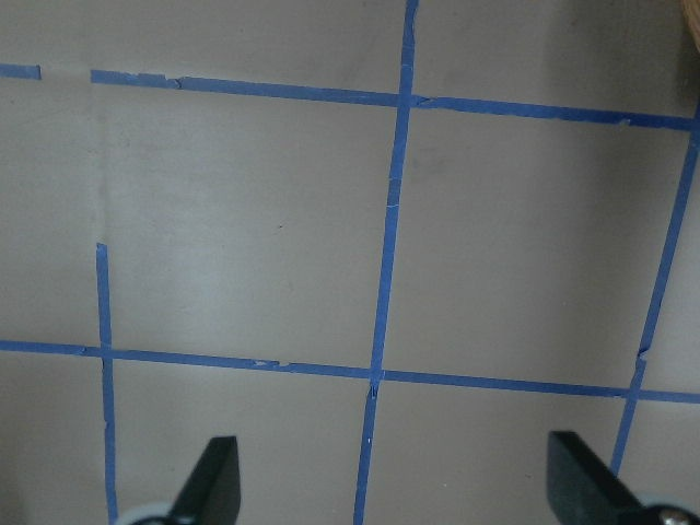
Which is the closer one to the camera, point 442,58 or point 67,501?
point 442,58

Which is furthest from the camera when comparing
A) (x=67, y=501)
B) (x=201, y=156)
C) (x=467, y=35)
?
(x=67, y=501)

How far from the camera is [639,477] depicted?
48.9cm

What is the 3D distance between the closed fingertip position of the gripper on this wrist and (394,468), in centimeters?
35.9

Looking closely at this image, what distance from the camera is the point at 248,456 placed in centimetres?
48.8

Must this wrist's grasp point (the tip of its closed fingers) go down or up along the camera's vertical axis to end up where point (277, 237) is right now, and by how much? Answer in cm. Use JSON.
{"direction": "up", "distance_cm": 7.9}

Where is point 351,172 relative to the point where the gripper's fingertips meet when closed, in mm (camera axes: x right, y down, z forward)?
(-12, -132, 257)

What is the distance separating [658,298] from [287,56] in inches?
14.72

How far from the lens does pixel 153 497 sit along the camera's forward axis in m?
0.502

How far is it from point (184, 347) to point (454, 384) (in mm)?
248

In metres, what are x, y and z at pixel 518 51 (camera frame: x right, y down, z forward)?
(0.128, -0.162, 0.392)

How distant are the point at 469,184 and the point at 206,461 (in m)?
0.339

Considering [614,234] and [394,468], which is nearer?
[614,234]

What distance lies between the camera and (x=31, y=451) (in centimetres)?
49.1

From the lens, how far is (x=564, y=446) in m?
0.134

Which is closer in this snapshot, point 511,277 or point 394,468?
point 511,277

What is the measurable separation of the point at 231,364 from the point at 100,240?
15.7 cm

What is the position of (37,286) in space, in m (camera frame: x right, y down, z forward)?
(-0.278, 0.021, 0.448)

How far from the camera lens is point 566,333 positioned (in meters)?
0.451

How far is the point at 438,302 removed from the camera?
44.6cm

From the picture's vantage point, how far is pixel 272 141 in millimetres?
412

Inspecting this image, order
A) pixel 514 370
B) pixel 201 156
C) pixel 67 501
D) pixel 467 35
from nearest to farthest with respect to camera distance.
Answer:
1. pixel 467 35
2. pixel 201 156
3. pixel 514 370
4. pixel 67 501

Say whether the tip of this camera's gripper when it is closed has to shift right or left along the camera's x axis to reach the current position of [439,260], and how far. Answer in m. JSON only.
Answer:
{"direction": "right", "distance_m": 0.063}

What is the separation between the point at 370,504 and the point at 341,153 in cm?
34.0

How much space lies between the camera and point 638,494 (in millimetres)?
494

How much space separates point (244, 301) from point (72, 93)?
0.712 feet

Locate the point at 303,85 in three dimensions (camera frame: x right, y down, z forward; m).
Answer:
(-0.038, -0.139, 0.401)
